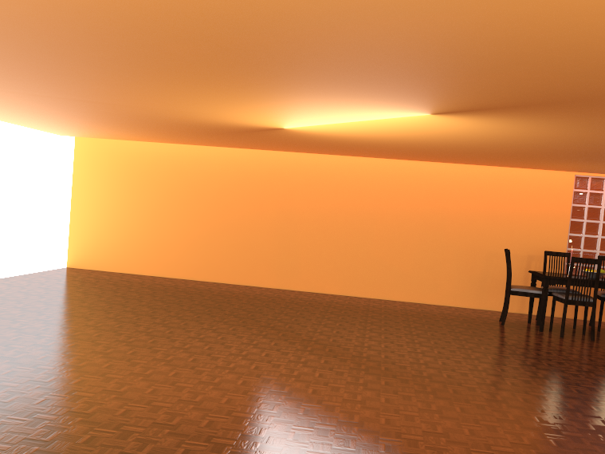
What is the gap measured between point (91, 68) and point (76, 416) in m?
1.83

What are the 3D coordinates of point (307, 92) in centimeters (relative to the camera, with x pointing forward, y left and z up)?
(409, -3, 77)

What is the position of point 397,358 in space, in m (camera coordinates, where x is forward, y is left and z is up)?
(5.27, -0.70, -0.98)

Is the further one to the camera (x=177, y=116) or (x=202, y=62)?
(x=177, y=116)

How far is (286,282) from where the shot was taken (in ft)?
29.6

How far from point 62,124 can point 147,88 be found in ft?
11.0

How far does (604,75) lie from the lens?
306cm

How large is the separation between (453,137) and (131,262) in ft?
16.6

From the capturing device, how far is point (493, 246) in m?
8.73

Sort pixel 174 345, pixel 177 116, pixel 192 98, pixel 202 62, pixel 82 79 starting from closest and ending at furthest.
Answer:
pixel 202 62
pixel 82 79
pixel 192 98
pixel 174 345
pixel 177 116

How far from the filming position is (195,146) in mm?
9118

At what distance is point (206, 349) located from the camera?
496cm

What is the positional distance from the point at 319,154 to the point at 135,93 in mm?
4494

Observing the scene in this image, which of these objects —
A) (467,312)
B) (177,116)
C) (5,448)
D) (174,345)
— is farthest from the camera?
(467,312)

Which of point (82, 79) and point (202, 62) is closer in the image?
point (202, 62)

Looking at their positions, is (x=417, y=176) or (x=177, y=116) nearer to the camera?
(x=177, y=116)

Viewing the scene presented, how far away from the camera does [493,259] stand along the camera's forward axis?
8729mm

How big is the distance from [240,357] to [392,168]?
4616 mm

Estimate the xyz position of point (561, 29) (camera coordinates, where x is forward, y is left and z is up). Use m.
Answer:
(2.40, -0.85, 0.65)

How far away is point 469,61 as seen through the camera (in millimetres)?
2986

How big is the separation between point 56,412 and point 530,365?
369 cm

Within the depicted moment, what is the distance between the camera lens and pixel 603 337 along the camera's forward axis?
24.1 feet

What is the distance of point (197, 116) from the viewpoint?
18.6 feet
